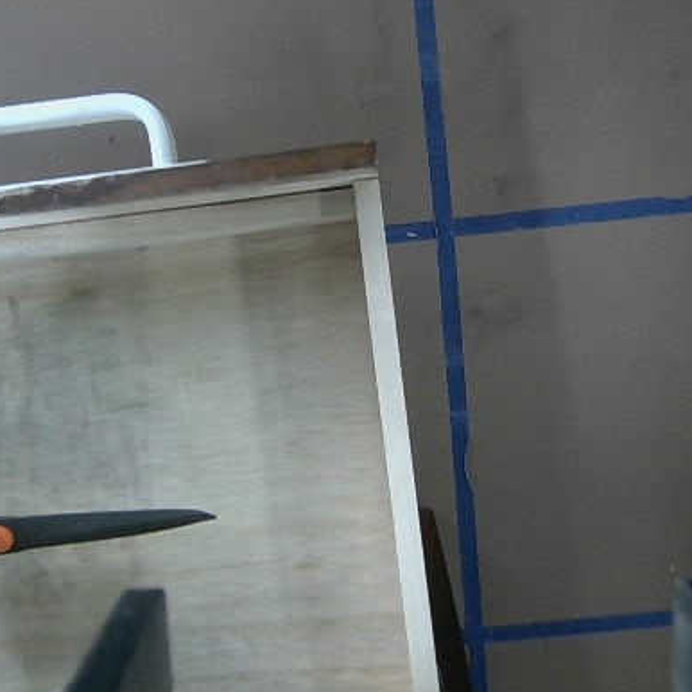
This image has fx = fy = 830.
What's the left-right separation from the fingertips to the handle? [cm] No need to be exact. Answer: 10cm to the left
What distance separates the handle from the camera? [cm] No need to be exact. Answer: 31cm
